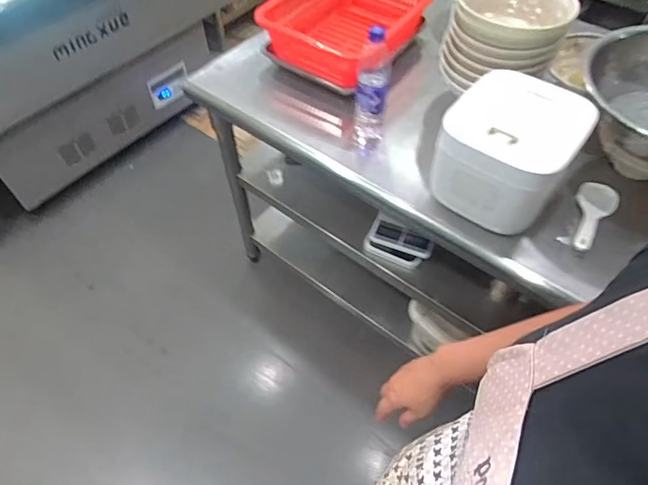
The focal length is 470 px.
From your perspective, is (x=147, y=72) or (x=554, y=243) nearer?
(x=554, y=243)

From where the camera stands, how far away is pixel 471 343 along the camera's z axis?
59.3cm

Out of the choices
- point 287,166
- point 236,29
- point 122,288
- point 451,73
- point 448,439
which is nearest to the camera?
point 448,439

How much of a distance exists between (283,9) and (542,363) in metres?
1.214

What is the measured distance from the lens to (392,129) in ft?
3.341

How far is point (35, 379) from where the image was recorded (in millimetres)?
1683

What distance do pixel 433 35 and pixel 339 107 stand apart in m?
0.330

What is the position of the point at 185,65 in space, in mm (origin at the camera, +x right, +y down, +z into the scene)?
(-593, -757, 2012)

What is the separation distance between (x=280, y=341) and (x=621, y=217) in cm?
116.9

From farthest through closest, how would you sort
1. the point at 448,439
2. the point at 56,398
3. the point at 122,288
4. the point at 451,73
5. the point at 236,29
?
the point at 236,29 → the point at 122,288 → the point at 56,398 → the point at 451,73 → the point at 448,439

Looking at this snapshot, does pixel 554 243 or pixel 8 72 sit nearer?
pixel 554 243

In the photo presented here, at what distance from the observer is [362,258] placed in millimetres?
1244

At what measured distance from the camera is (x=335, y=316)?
5.671 ft

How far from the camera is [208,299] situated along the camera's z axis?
66.59 inches

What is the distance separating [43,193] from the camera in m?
1.903

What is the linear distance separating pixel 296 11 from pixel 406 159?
1.912 feet

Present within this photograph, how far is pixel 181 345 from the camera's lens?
5.278ft

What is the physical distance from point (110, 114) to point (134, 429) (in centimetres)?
121.6

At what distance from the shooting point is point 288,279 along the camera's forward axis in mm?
1759

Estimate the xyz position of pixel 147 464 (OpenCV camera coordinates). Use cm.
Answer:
(-53.8, 67.6, 142.9)

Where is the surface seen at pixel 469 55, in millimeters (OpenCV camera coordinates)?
(267, -344, 863)

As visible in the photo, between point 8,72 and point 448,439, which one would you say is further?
point 8,72

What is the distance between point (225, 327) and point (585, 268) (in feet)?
3.997
